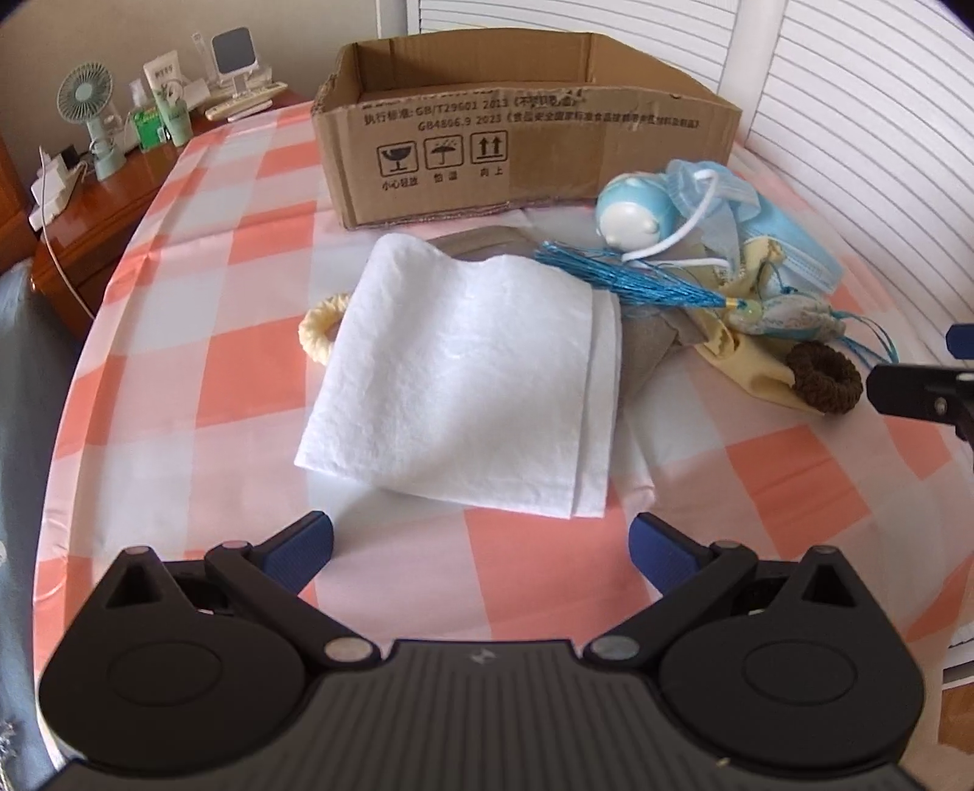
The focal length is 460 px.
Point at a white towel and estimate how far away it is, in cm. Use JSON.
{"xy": [458, 386], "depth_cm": 16.3}
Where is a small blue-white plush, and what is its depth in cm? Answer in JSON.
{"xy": [637, 212], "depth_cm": 20.4}
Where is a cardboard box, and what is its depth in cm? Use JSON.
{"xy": [458, 121], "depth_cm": 19.7}
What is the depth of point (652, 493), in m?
0.158
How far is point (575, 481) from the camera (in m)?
0.151
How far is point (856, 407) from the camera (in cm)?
17.8
